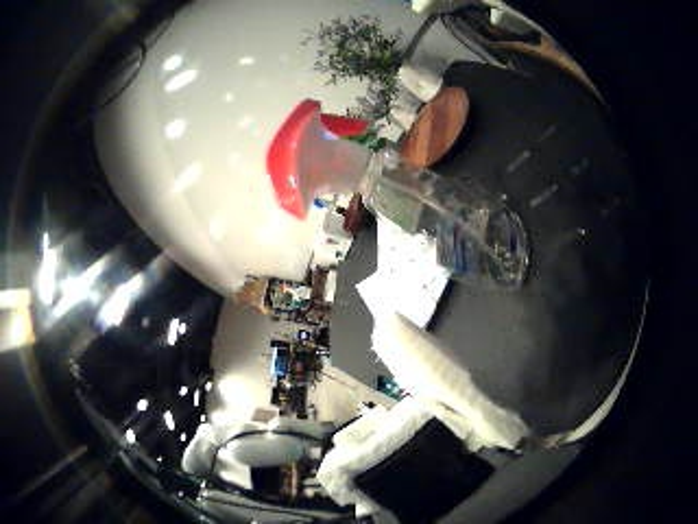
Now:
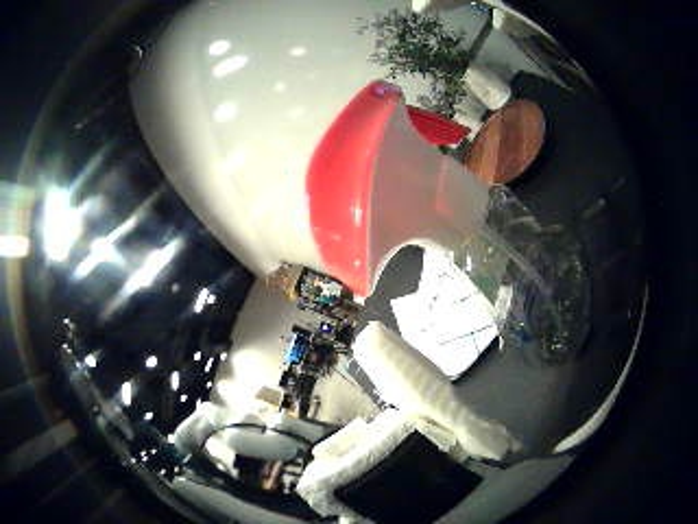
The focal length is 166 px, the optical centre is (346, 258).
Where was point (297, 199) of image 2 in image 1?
[254, 209]
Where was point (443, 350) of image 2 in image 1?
[407, 309]
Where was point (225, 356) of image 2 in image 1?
[211, 386]
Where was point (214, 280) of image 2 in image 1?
[182, 309]
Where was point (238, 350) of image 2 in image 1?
[222, 377]
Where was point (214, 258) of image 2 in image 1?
[180, 287]
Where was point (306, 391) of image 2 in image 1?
[300, 402]
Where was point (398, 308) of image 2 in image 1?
[363, 289]
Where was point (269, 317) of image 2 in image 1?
[245, 337]
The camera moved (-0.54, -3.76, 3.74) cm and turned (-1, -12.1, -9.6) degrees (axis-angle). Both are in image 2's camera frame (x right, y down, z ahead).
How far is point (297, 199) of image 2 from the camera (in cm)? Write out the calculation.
Match in image 1: (254, 209)
Lens distortion: too large to triangulate
Estimated depth ~ 125.1 cm
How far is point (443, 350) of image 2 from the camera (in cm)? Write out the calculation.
Match in image 1: (407, 309)
Lens distortion: too large to triangulate
Estimated depth ~ 22.2 cm
